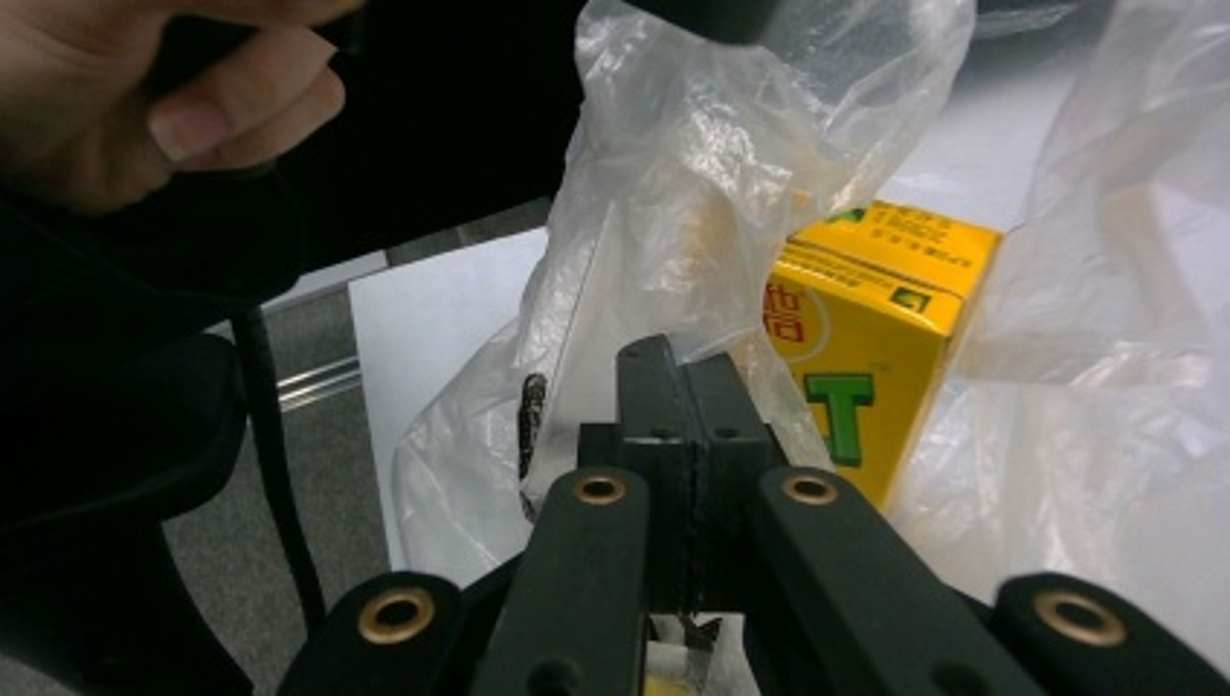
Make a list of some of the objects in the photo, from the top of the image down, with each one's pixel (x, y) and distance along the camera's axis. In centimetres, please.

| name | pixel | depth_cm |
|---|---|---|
| yellow box | [868, 308] | 13.2 |
| clear plastic bag | [1080, 424] | 22.2 |

